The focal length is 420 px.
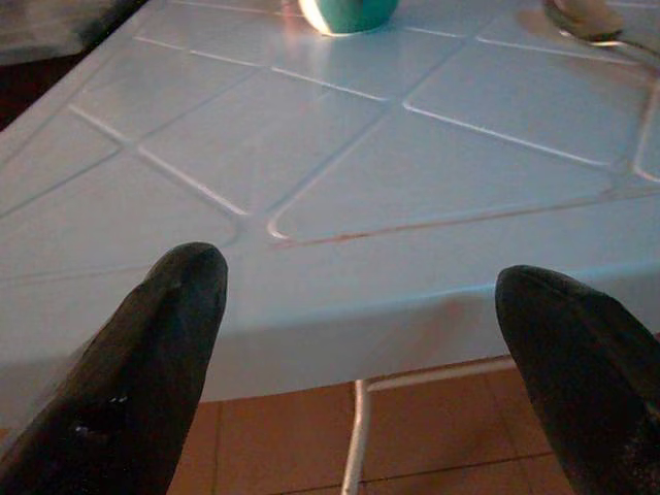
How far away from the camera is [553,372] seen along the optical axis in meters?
0.078

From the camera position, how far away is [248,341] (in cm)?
11.9

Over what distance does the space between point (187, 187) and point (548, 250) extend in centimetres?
14.3

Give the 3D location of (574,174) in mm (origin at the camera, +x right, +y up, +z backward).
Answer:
(88, 26, -153)

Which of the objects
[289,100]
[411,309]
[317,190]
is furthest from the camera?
[289,100]

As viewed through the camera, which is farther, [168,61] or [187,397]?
[168,61]

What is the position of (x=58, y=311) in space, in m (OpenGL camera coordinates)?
(-0.088, -0.021, -0.132)

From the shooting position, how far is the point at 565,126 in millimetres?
177

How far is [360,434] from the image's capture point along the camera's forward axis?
2.401 feet

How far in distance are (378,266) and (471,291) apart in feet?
0.094

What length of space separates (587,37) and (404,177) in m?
0.169

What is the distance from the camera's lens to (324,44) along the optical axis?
0.300 m

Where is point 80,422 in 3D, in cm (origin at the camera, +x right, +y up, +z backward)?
(-3.3, -2.3, -5.4)

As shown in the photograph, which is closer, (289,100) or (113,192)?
(113,192)

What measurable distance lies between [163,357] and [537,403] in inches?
2.80

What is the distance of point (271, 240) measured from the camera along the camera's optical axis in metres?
0.146

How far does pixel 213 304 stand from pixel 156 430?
31mm

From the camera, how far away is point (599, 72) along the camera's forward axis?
20.9 cm

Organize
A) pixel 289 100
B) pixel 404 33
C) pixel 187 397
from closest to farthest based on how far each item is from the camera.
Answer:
pixel 187 397 < pixel 289 100 < pixel 404 33

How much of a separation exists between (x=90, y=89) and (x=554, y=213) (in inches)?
12.62

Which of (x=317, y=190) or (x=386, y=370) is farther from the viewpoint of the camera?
(x=317, y=190)

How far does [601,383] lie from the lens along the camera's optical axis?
0.065 m

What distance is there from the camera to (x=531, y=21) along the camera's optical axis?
27.6 cm
